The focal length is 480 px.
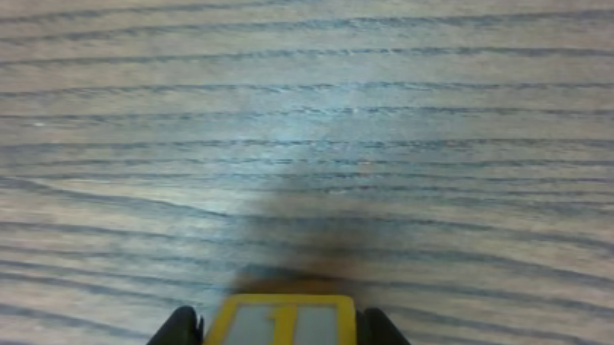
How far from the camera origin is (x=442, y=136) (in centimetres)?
13.8

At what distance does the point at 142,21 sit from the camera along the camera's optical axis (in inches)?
5.48

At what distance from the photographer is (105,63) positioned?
5.43 inches

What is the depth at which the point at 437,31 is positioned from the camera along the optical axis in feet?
0.46

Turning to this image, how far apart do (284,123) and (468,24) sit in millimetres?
62

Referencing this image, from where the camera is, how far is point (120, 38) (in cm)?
13.9

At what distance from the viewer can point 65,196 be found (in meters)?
0.13

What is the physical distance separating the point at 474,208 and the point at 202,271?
0.08 m

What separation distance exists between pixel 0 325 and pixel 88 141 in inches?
2.25

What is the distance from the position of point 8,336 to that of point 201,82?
0.296 feet

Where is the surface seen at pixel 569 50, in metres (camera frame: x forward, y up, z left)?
(0.141, 0.036, -0.078)

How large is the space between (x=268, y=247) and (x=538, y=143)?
0.273 feet

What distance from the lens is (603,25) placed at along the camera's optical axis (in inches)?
5.58

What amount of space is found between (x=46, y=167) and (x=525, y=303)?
5.58 inches

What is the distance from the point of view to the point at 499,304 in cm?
13.4

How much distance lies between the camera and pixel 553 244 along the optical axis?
0.14 meters

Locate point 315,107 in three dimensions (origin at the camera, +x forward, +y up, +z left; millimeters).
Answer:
(138, 19, -2)

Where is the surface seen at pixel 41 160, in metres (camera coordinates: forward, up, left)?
(0.135, 0.004, 0.077)
